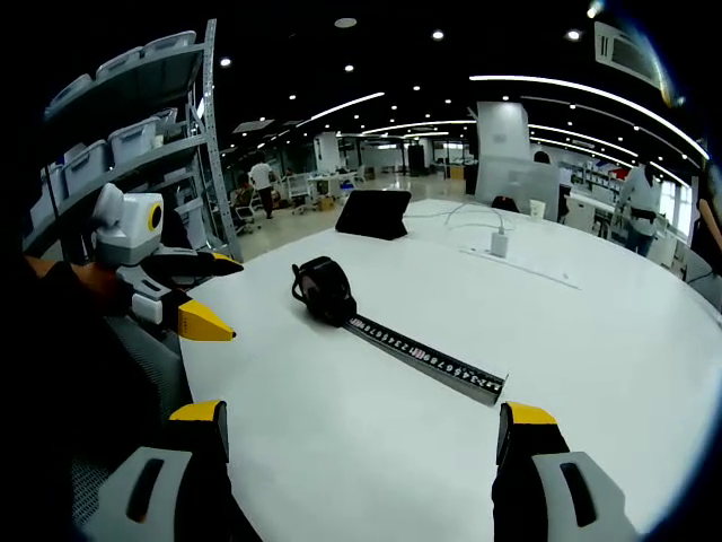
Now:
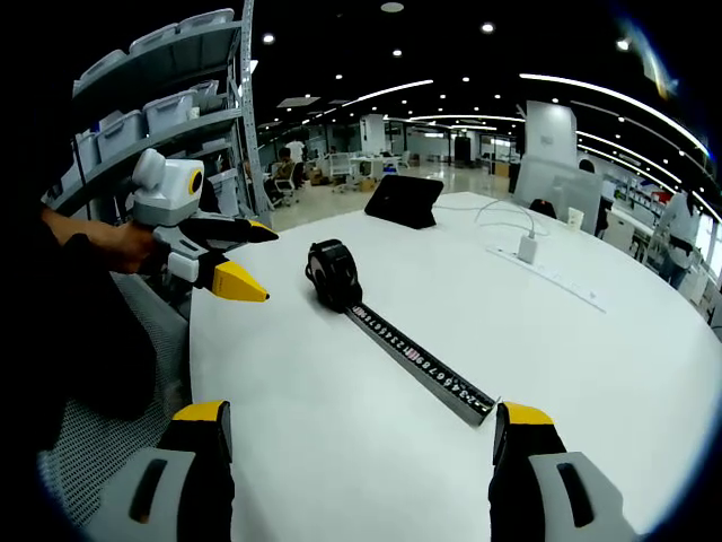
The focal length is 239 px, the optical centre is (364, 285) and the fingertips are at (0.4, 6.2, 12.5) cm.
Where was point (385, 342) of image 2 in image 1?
[389, 347]
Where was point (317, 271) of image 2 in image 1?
[310, 289]
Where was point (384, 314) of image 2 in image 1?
[381, 321]
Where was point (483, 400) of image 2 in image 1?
[494, 380]
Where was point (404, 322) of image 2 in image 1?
[403, 326]
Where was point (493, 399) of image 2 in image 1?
[501, 378]
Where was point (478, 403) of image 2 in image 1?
[490, 384]
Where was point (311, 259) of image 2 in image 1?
[302, 278]
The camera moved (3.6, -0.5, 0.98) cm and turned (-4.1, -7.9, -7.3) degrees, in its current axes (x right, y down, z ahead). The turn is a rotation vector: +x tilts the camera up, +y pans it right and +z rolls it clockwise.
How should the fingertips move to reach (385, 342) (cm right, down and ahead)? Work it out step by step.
Same point in image 1: (389, 347)
Lens distortion: small
With the camera's turn undone = (389, 347) rotated by (4.1, 7.9, 7.3) degrees = (415, 335)
Parallax in x = 415 - 385 = 30 px
Pixels from centre = 415 - 364 = 51 px
Depth = (focal length * move right - pixels from centre * move ahead) / parallax = (239 * 3.6 - 51 * 0.98) / 30 = (860.4 - 49.98) / 30 = 810.42 / 30 = 27.0 cm
Right of the camera ~ 2.4 cm
Down from the camera ~ 6.6 cm
Offset = (right, down, depth) - fingertips = (2.4, 6.6, 27.0) - (0.4, 6.2, 12.5) = (2.0, 0.4, 14.5) cm
If I closed now, would that point be between the fingertips? no
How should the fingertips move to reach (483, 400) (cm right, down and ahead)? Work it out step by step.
Same point in image 1: (494, 380)
Lens distortion: noticeable, but triangulation still works here
With the camera's turn undone = (494, 380) rotated by (4.1, 7.9, 7.3) degrees = (522, 386)
Parallax in x = 522 - 483 = 39 px
Pixels from centre = 522 - 364 = 158 px
Depth = (focal length * move right - pixels from centre * move ahead) / parallax = (239 * 3.6 - 158 * 0.98) / 39 = (860.4 - 154.84) / 39 = 705.56 / 39 = 18.1 cm
Right of the camera ~ 10.9 cm
Down from the camera ~ 10.4 cm
Offset = (right, down, depth) - fingertips = (10.9, 10.4, 18.1) - (0.4, 6.2, 12.5) = (10.5, 4.2, 5.6) cm
If I closed now, would that point be between the fingertips? no
